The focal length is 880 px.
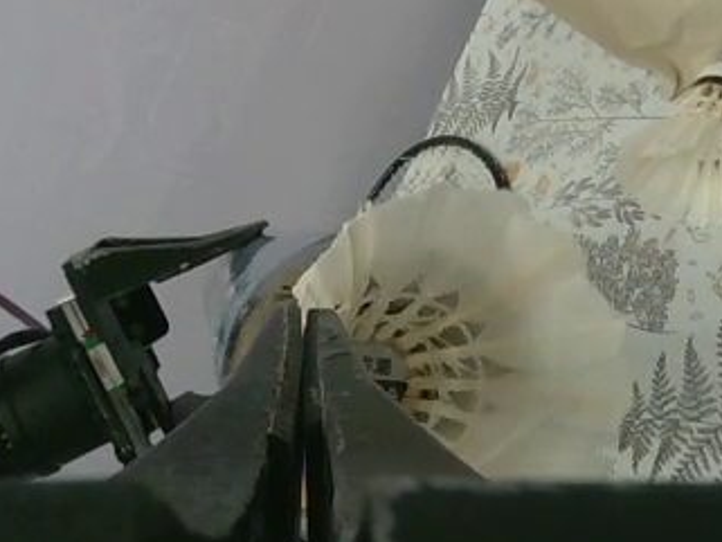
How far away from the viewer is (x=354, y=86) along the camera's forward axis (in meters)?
0.79

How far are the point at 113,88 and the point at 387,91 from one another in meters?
0.24

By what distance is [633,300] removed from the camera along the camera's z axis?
0.48 m

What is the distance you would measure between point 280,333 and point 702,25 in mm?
421

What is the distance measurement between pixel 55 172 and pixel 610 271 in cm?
44.7

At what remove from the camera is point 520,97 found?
2.159 ft

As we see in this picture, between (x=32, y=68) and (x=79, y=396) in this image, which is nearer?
(x=79, y=396)

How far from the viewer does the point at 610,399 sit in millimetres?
169

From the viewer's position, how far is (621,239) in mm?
509

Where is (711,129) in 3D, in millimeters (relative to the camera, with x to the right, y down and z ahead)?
(169, -69, 429)

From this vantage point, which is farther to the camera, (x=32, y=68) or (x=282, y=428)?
(x=32, y=68)

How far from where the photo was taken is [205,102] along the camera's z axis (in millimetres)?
739

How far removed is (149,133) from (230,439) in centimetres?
67.2

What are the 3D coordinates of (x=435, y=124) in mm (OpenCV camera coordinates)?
(63, -126, 757)

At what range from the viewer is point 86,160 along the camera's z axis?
0.71 m

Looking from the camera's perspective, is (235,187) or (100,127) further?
(235,187)

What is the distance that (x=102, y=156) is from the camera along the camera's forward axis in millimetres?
718

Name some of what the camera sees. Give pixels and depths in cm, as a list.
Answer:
- white shuttlecock (482,324): 17.2 cm
